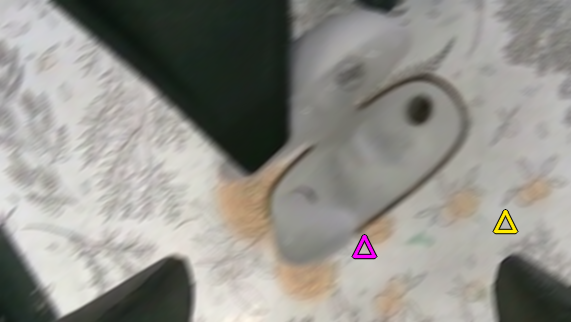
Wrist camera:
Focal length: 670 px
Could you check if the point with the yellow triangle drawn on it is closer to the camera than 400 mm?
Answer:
Yep
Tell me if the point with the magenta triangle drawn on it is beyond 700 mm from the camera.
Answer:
Nope
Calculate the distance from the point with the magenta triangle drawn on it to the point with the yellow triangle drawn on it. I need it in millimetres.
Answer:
68 mm
